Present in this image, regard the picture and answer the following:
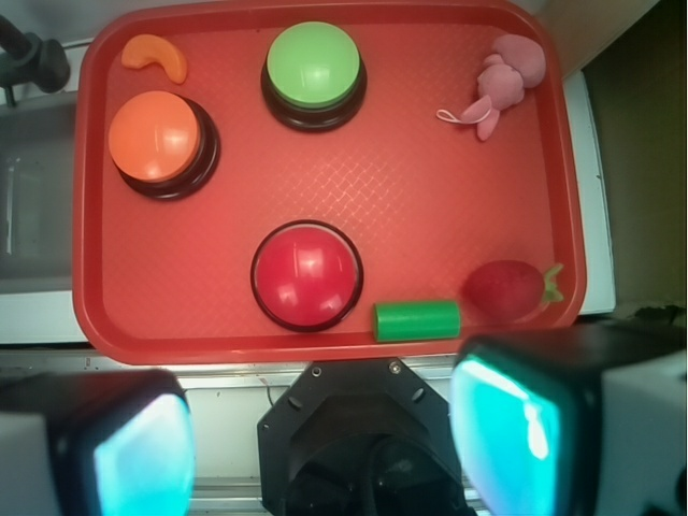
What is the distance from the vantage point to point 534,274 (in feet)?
0.854

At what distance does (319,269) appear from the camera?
0.845ft

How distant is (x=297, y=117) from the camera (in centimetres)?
28.0

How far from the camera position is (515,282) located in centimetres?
25.5

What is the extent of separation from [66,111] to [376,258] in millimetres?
310

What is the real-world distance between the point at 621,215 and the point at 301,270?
0.919 feet

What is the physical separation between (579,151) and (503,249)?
0.124 meters

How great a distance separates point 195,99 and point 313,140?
11.0cm

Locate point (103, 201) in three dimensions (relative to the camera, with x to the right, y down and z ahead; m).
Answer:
(-0.190, -0.052, 0.293)

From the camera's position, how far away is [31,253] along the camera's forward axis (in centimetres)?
29.5

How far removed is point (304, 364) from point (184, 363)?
94mm

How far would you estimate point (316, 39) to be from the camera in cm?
26.8

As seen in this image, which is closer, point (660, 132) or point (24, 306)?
point (660, 132)

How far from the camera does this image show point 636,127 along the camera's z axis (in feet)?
0.863

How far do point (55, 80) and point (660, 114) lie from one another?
0.504m

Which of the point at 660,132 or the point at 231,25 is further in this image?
the point at 231,25

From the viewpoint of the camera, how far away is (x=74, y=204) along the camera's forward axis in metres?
0.279

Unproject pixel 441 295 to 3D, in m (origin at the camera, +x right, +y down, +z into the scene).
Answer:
(0.093, 0.026, 0.287)

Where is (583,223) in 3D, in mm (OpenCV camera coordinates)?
(228, -36, 302)

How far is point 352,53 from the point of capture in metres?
0.268
